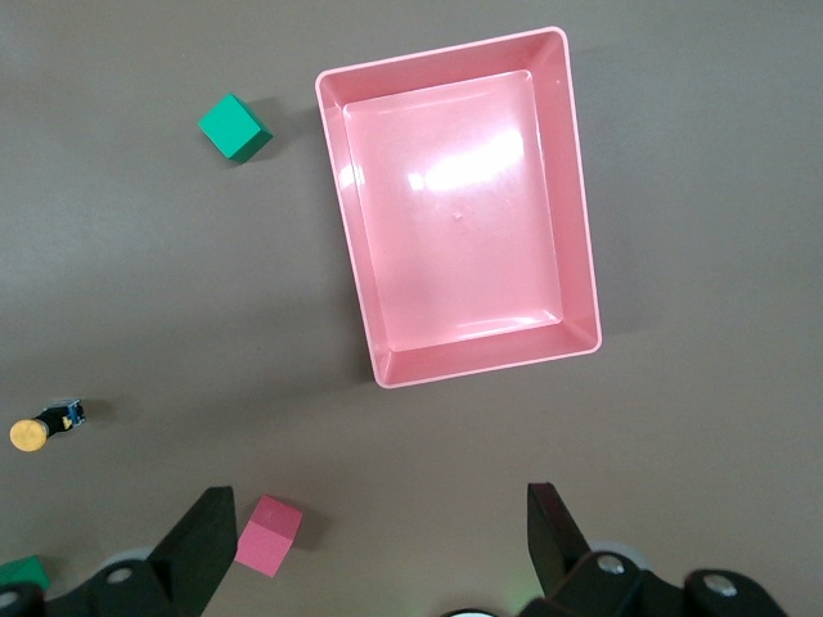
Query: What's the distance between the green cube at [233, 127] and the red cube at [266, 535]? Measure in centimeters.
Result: Close to 47.8 centimeters.
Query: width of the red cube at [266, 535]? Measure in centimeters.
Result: Approximately 6.2 centimeters.
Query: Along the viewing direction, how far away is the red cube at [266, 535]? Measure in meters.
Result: Somewhere near 0.608 meters.
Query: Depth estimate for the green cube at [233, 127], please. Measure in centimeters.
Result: The green cube at [233, 127] sits about 52.6 centimeters away.
